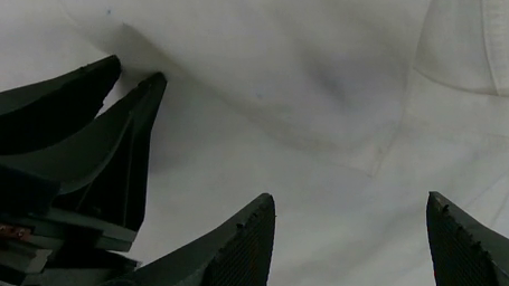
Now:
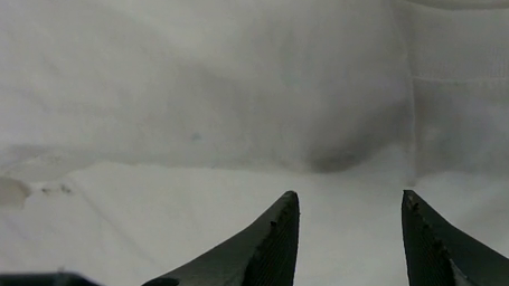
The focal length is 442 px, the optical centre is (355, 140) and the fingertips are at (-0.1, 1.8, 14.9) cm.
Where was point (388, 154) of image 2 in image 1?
[366, 152]
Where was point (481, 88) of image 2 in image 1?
[436, 129]
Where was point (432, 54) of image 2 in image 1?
[418, 100]
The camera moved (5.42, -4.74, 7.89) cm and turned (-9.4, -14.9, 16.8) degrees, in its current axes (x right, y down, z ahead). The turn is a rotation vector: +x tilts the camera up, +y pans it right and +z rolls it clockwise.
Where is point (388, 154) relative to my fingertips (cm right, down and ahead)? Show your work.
Match in image 1: (366, 152)
Lens distortion: small
Corrected for the turn = (366, 152) rotated by (9.4, 14.9, -16.8) degrees = (476, 57)
Disparity in y = 57 - 154 = -97 px
Pixels from centre = 57 - 140 = -83 px
Depth = (focal length * move down - pixels from centre * move ahead) / disparity = (442 * (-4.74) - (-83) * 7.89) / (-97) = (-2095.08 - (-654.87)) / (-97) = -1440.21 / (-97) = 14.8 cm
Right of the camera = (x - centre x) * depth / focal length = (388 - 355) * 14.8 / 442 = 1.1 cm
Down from the camera = (y - centre y) * depth / focal length = (154 - 140) * 14.8 / 442 = 0.5 cm
From the fingertips = (right, down, depth) - fingertips = (1.1, 0.5, 14.8) - (-0.1, 1.8, 14.9) = (1.2, -1.3, -0.1) cm
If I closed now, would that point be between the fingertips? maybe
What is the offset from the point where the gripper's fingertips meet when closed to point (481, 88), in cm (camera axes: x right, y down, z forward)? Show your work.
Match in image 1: (436, 129)
Lens distortion: small
Corrected for the turn = (436, 129) rotated by (9.4, 14.9, -16.8) degrees = (547, 8)
Disparity in y = 8 - 88 = -80 px
Pixels from centre = 8 - 140 = -132 px
Depth = (focal length * move down - pixels from centre * move ahead) / disparity = (442 * (-4.74) - (-132) * 7.89) / (-80) = (-2095.08 - (-1041.48)) / (-80) = -1053.6 / (-80) = 13.2 cm
Right of the camera = (x - centre x) * depth / focal length = (481 - 355) * 13.2 / 442 = 3.8 cm
Down from the camera = (y - centre y) * depth / focal length = (88 - 140) * 13.2 / 442 = -1.6 cm
From the fingertips = (right, down, depth) - fingertips = (3.8, -1.6, 13.2) - (-0.1, 1.8, 14.9) = (3.9, -3.4, -1.7) cm
If I closed now, would that point be between the fingertips? no
